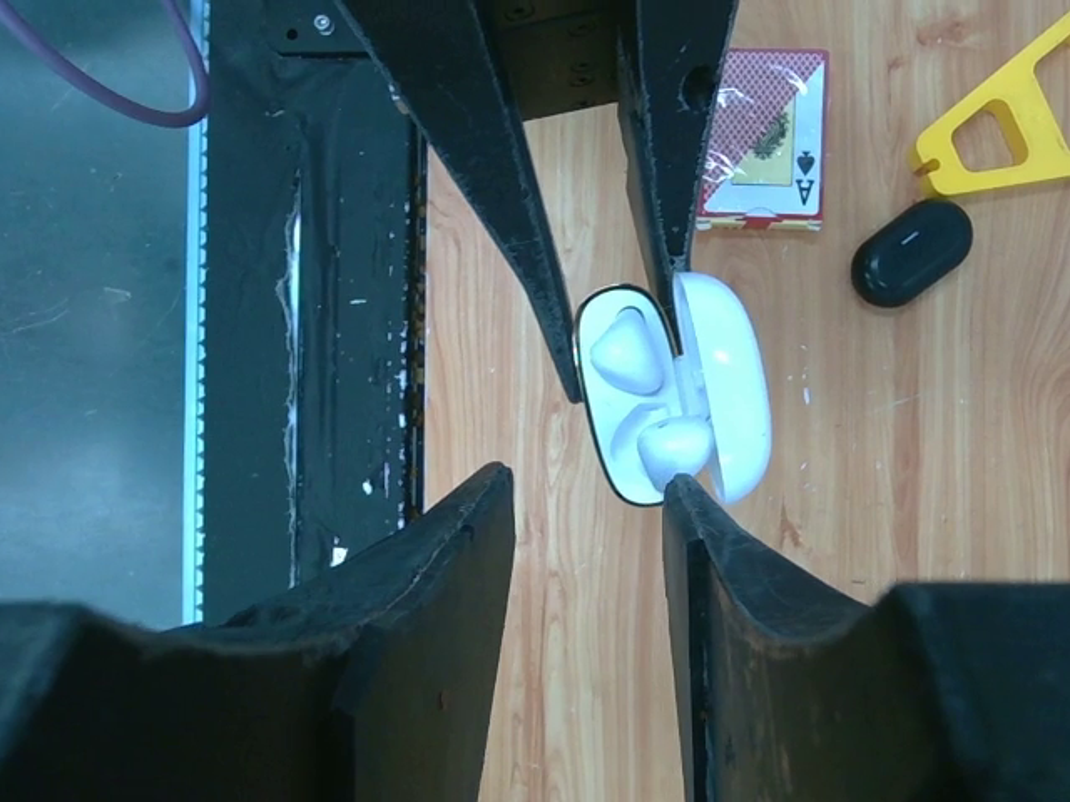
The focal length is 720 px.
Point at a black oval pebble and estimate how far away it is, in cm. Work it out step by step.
Pixel: (910, 254)
Endpoints: (858, 293), (964, 214)
Size in pixels = √((964 - 858)² + (293 - 214)²) = 132 px
Physical size ≈ 6.6 cm
Depth = focal length · physical size / size in pixels = 720 · 6.6 / 132 = 36.0 cm
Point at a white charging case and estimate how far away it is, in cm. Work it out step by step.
Pixel: (677, 405)
Endpoints: (587, 409), (763, 376)
Size in pixels = √((763 - 587)² + (409 - 376)²) = 179 px
Physical size ≈ 4.0 cm
Depth = focal length · physical size / size in pixels = 720 · 4.0 / 179 = 16.1 cm
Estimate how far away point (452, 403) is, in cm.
40.2
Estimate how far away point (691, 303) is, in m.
0.153
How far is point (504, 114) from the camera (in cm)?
13.5
